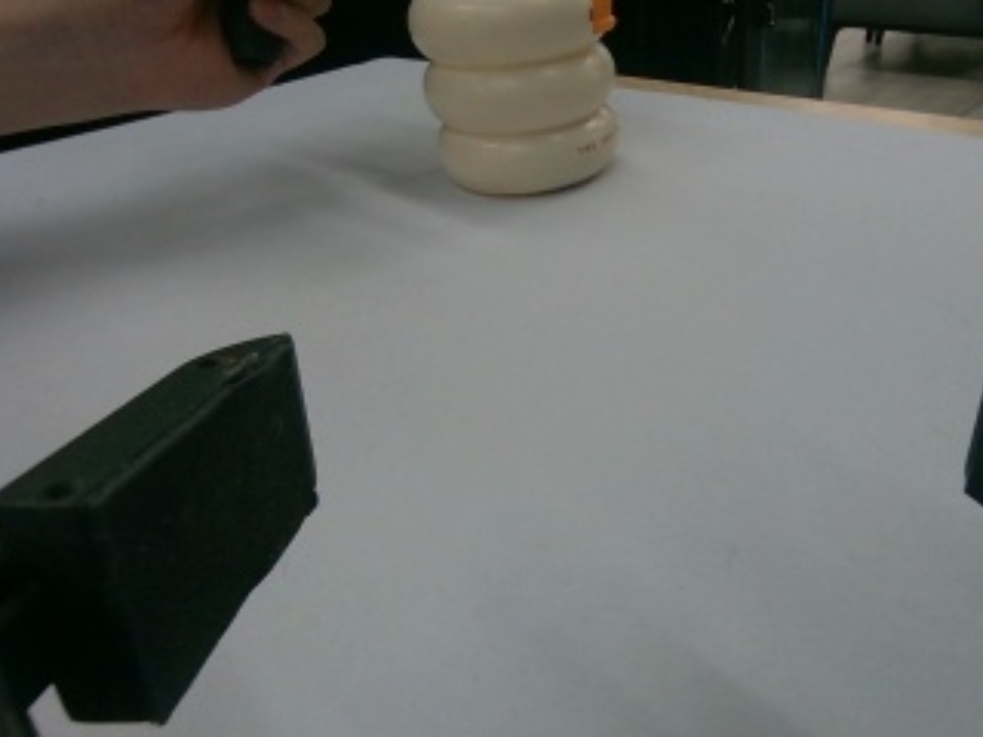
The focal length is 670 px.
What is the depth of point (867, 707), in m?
0.130
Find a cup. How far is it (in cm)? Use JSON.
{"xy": [517, 105], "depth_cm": 32.8}
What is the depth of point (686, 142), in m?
0.412
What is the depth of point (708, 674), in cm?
13.9
